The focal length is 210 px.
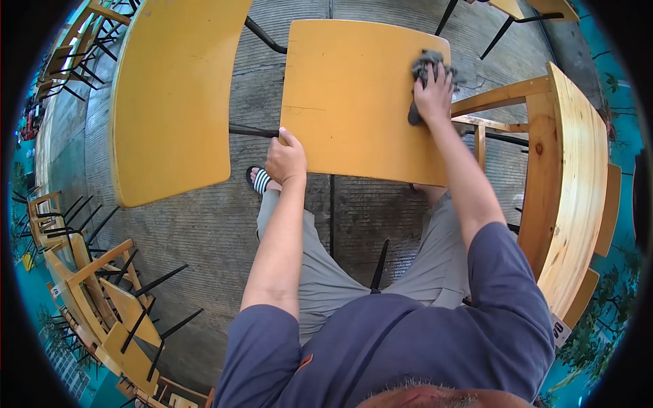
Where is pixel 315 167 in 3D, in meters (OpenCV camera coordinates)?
(-0.035, -0.080, 0.469)

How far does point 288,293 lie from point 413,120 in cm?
45.9

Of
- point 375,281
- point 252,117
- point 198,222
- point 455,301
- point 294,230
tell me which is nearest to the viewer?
point 294,230

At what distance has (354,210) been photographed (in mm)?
954

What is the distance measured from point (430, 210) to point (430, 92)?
35.1 centimetres

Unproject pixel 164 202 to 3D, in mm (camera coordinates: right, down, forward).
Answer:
(-930, -5, 898)

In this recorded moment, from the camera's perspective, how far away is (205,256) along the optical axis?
101.0cm

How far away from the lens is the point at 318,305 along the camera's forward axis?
41.9 centimetres

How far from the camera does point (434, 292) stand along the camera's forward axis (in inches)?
16.49

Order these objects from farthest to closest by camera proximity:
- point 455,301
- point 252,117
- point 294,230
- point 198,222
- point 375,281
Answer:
point 198,222 > point 252,117 > point 375,281 > point 455,301 > point 294,230

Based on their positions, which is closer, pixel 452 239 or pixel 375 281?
pixel 452 239

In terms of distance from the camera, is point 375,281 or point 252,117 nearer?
point 375,281

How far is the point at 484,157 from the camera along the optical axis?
0.76m

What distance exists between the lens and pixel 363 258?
1013mm

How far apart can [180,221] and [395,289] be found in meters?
1.13

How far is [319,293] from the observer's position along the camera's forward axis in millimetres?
425

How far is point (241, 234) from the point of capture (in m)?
0.96

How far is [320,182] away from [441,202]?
519 millimetres

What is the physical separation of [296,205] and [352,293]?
0.25 metres

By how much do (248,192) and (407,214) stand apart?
0.76m

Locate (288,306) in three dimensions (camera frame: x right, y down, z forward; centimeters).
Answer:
(-6.4, 15.5, 28.3)

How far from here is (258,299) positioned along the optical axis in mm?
260

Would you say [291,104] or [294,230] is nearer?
[294,230]
